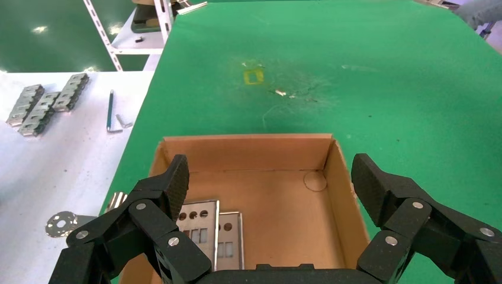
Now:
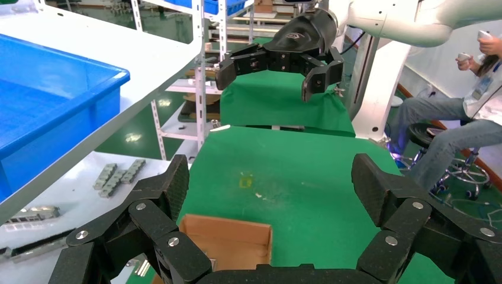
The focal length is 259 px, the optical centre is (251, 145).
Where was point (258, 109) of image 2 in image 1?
out of view
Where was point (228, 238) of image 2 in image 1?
[251, 169]
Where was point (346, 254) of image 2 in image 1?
[454, 164]
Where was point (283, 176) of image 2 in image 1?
[311, 60]
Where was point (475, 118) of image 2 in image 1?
out of view
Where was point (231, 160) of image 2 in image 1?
[221, 48]
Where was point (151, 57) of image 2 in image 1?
out of view
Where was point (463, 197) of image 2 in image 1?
hidden
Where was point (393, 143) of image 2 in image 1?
hidden
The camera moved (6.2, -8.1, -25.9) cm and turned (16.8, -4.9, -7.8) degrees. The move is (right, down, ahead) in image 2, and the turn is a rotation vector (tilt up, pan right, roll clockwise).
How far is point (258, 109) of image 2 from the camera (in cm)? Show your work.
In image 1: out of view, so can't triangulate
Estimated depth ≈ 137.4 cm
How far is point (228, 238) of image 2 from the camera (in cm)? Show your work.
In image 1: (251, 169)
Lens distortion: small
With the camera's turn undone = (251, 169) rotated by (-16.8, 4.9, 7.8) degrees = (265, 251)
Shift in x = 265 − 228 = 37 px
Pixels from centre = 265 − 251 = 14 px
Depth = (focal length × move right − pixels from centre × move ahead) / shift = (259 × 6.2 − 14 × (-25.9)) / 37 = (1605.8 − (-362.6)) / 37 = 1968.4 / 37 = 53.2 cm
